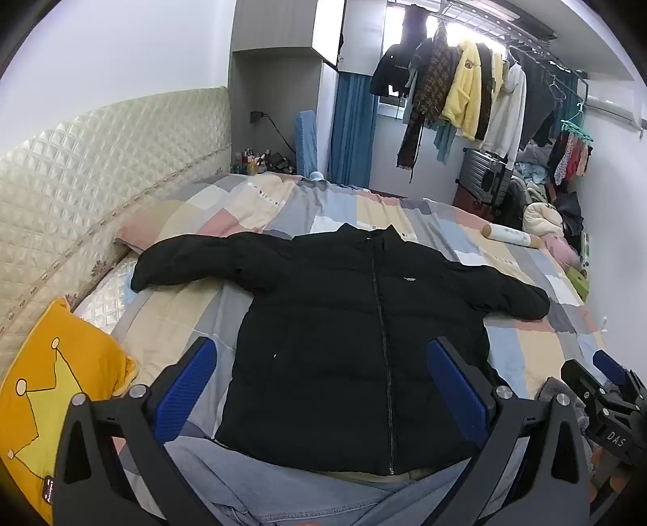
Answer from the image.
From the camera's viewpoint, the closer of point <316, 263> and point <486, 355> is point <486, 355>.
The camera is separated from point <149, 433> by 5 centimeters.
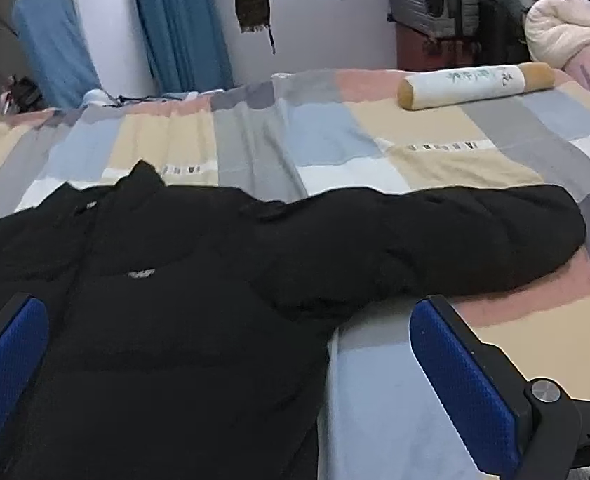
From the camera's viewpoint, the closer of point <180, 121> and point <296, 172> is point <296, 172>.
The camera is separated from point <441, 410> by 37 centimeters.
